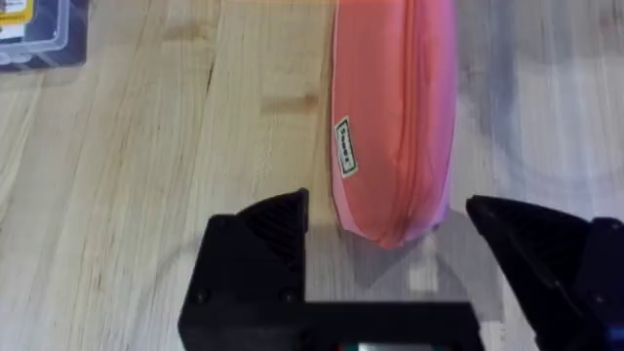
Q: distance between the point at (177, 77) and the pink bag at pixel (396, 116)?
roughly 20 cm
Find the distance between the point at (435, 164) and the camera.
The camera is 18 cm from the point at (435, 164).
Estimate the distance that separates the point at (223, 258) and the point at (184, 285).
That's roughly 15 cm.
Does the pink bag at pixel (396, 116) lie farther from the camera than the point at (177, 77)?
no
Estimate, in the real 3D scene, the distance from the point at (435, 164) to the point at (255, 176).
Best guess: 14 cm.
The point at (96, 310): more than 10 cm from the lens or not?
yes
